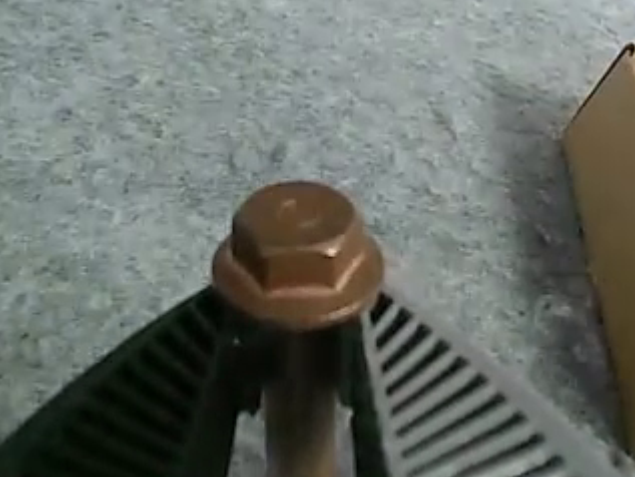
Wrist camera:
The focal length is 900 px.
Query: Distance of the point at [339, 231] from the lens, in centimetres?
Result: 10.5cm from the camera.
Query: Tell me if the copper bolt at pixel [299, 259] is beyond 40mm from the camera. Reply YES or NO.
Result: YES
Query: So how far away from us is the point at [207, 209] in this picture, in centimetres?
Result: 27.0cm from the camera.
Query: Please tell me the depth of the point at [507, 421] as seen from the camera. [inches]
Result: It's roughly 3.5in from the lens.
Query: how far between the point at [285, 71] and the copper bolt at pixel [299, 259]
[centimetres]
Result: ~23.3cm
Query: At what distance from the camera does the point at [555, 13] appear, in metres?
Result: 0.434m or so.
